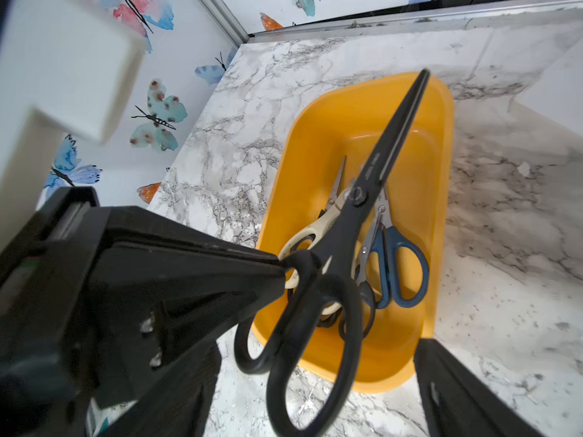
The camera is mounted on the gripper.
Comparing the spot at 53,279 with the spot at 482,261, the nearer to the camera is the spot at 53,279.
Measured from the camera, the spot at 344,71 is 357 millimeters away.
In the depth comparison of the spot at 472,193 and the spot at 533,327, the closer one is the spot at 533,327.
